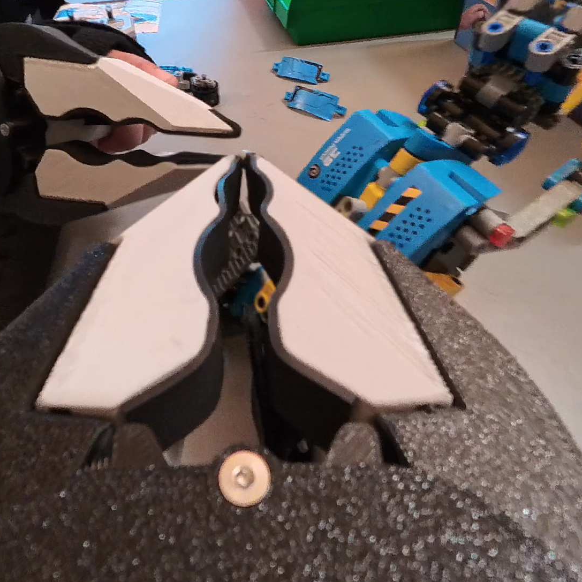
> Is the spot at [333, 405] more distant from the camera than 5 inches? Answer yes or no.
No
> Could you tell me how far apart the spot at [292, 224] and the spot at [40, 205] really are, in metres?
0.157 metres
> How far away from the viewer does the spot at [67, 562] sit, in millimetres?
50 millimetres
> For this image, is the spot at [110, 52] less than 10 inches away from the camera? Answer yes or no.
Yes
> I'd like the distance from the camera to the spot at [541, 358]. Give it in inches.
11.4 inches
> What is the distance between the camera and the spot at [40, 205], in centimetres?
19.5 centimetres
